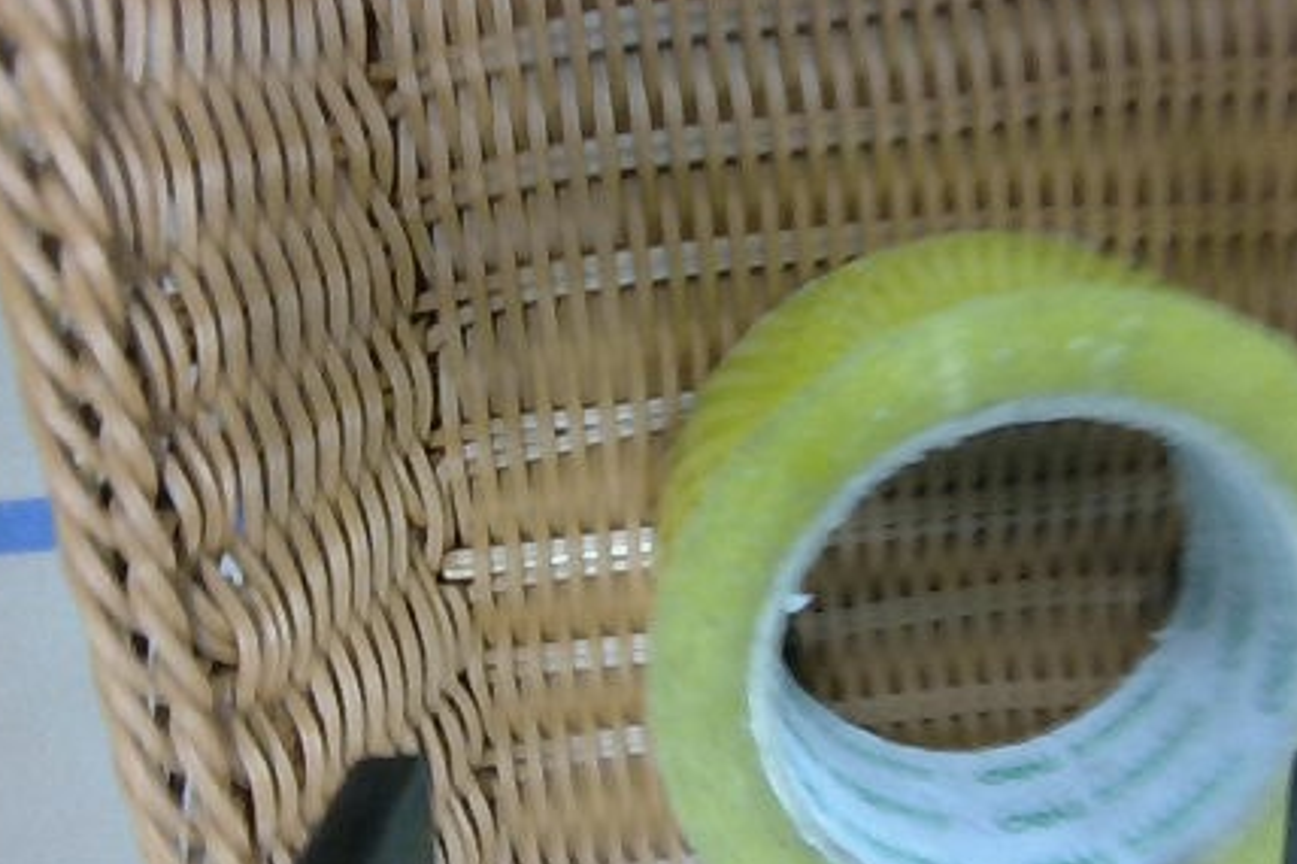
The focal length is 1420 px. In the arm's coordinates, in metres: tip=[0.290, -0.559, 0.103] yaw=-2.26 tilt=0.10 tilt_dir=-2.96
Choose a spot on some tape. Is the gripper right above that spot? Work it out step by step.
Tape: pixel (1089, 856)
Spot straight below the gripper: (795, 532)
Gap right in the image: about 0.042 m
Gap up in the image: about -0.043 m
Image right, in the arm's axes = (cos(yaw), sin(yaw)) = (cos(-2.26), sin(-2.26)) = (-0.636, -0.772)
Image up, in the arm's axes = (-sin(yaw), cos(yaw)) = (0.772, -0.636)
Move = gap right * image right + gap up * image up = 0.042 * (-0.636, -0.772) + (-0.043) * (0.772, -0.636) = (-0.060, -0.005) m
New position = tip + move = (0.290, -0.559) + (-0.060, -0.005) = (0.230, -0.564) m
Distance to move = sqrt((-0.060)^2 + (-0.005)^2) = 0.060 m
Lined up (within 0.02 m)? 0.060 >= 0.02, so no
